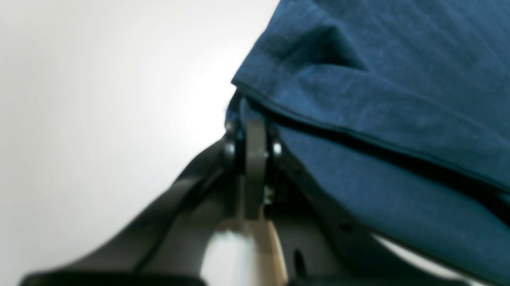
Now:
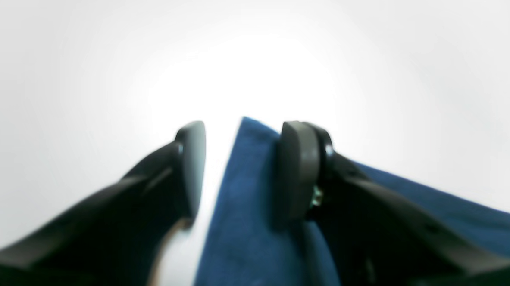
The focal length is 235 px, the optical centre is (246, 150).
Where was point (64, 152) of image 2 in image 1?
[140, 11]
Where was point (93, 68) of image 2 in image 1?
out of view
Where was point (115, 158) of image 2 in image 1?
[183, 18]
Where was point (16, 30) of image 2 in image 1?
out of view
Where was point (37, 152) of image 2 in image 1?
[118, 10]
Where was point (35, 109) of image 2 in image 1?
out of view
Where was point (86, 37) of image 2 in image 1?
out of view
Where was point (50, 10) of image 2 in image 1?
out of view
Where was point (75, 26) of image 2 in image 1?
out of view
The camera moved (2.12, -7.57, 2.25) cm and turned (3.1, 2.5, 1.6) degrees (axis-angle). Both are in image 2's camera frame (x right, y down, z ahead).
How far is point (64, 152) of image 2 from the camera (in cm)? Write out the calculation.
Match in image 1: (140, 11)
Lens distortion: small
With the camera's turn undone = (140, 11) rotated by (-3.1, -2.5, -1.6) degrees = (127, 28)
Parallax in y = 28 - 152 = -124 px
Pixels from centre = 28 - 150 = -122 px
Depth = (focal length * move down - pixels from centre * move ahead) / parallax = (235 * (-7.57) - (-122) * 2.25) / (-124) = (-1778.95 - (-274.5)) / (-124) = -1504.45 / (-124) = 12.1 cm
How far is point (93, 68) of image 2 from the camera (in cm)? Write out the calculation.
Match in image 1: out of view, so can't triangulate
Depth ~ 13.8 cm
